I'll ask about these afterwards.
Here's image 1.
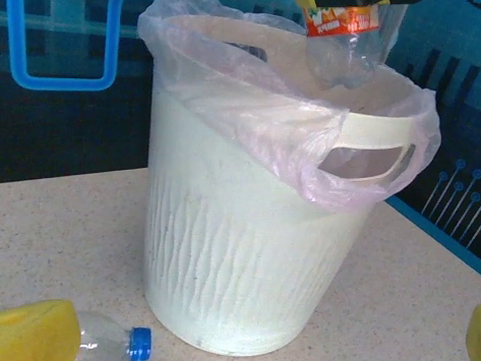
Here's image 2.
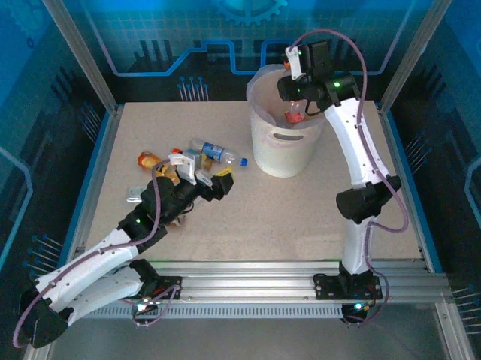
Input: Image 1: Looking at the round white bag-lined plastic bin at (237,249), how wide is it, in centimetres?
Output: 24.3
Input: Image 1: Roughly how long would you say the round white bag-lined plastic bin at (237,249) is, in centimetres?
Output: 37.5
